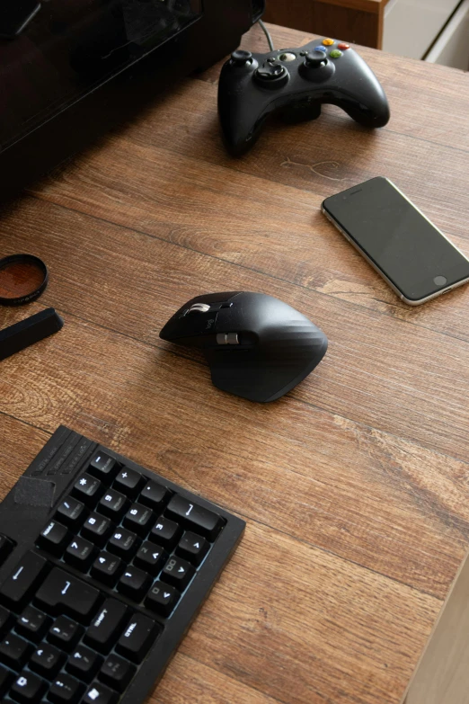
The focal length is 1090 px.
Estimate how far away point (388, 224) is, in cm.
87.3
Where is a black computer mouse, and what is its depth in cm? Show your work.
Location: (250, 342)
Endpoints: (171, 318), (318, 363)
Size in the image = √((318 - 171)² + (363 - 318)²) = 154 px
Physical size ≈ 11.2 cm
Distance from the camera = focal length × physical size / size in the image = 1090 × 11.2 / 154 = 79.3 cm
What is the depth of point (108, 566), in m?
0.694
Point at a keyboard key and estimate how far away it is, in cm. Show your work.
Location: (67, 595)
Endpoints: (42, 585), (96, 607)
Size in the image = √((96 - 42)² + (607 - 585)²) = 58 px
Physical size ≈ 3.6 cm
Distance from the camera = focal length × physical size / size in the image = 1090 × 3.6 / 58 = 67.7 cm
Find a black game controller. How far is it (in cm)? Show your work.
Location: (296, 89)
Endpoints: (218, 100), (376, 78)
Size in the image = √((376 - 218)² + (100 - 78)²) = 160 px
Physical size ≈ 13.8 cm
Distance from the camera = focal length × physical size / size in the image = 1090 × 13.8 / 160 = 94.0 cm
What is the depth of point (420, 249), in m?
0.853
